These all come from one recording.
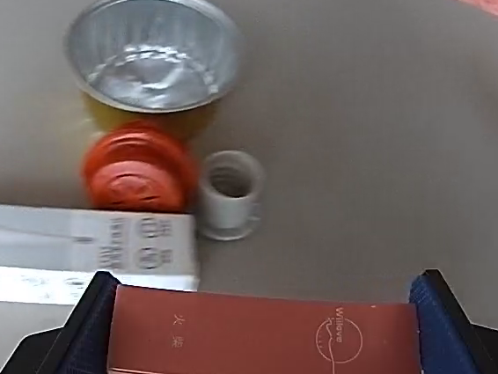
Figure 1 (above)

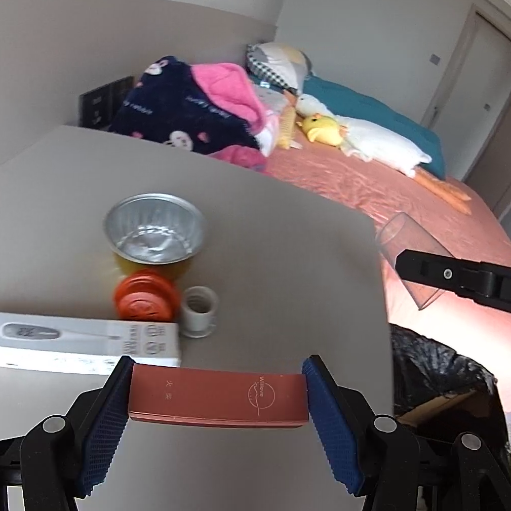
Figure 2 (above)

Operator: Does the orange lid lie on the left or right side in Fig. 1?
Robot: left
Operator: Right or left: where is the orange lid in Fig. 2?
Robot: left
